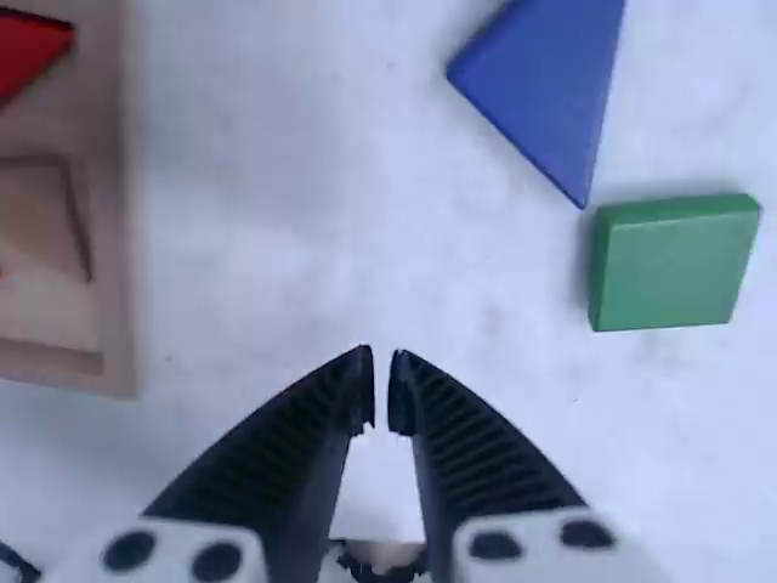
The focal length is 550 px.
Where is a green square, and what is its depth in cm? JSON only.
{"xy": [669, 261], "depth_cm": 13.3}
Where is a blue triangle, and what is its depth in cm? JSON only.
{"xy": [546, 79], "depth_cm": 11.2}
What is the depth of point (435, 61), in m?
0.119
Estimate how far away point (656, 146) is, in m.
0.126
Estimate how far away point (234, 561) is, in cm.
7.3
